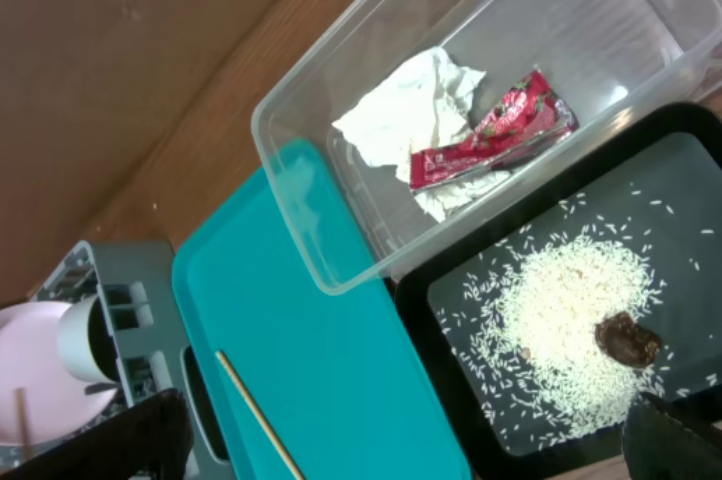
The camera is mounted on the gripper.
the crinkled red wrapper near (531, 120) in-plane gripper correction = Right 9.6cm, then up 1.6cm.
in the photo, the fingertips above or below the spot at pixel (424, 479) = Above.
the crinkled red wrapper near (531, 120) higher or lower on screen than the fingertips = Higher.
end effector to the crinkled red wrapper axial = 28.9cm.
